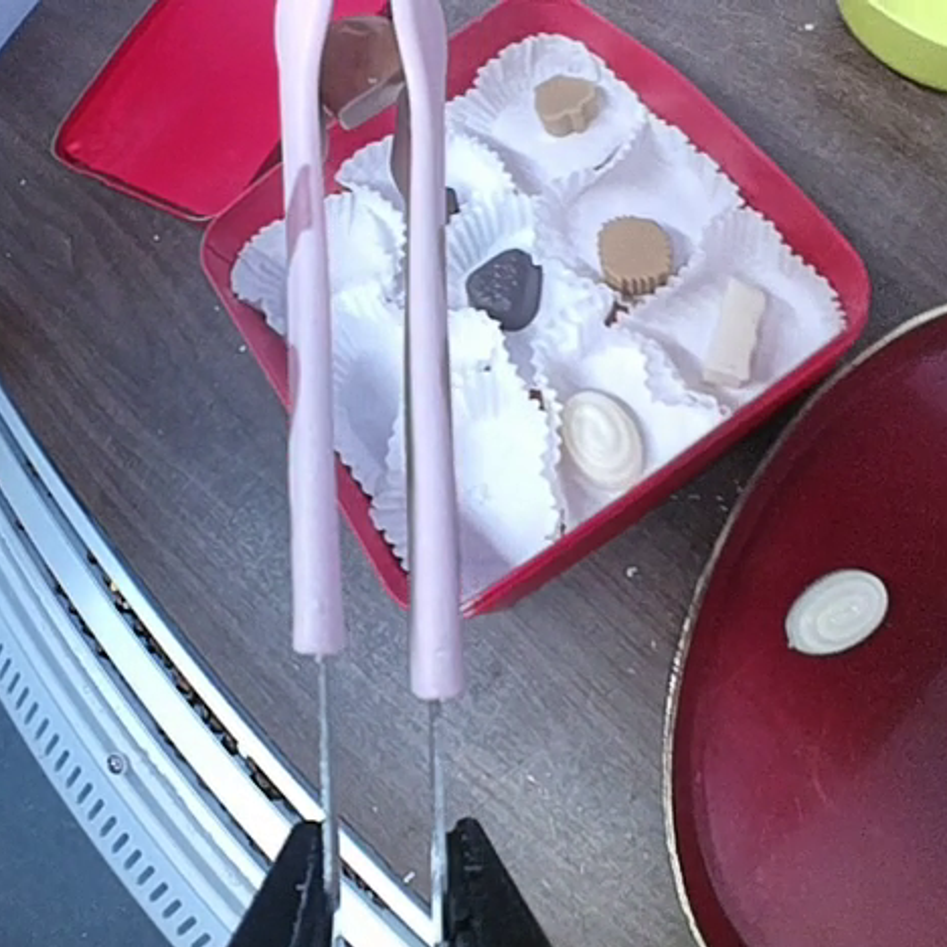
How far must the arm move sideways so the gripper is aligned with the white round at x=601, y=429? 3.0 inches to the right
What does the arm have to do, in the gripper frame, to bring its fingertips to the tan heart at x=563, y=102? 3.0 inches to the right, then 5.2 inches up, then 9.0 inches forward
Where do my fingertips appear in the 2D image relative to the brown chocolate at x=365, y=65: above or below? below
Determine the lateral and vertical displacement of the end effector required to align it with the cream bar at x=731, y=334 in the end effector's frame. 4.8 inches to the right, then 1.9 inches up
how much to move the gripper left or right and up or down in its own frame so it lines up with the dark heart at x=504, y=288 1.8 inches to the right, then 2.1 inches up
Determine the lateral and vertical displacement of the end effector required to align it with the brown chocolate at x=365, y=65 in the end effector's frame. 0.1 inches to the left, then 4.3 inches up
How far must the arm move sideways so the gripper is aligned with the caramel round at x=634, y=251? 3.6 inches to the right
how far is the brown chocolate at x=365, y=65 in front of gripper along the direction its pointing 1.9 inches
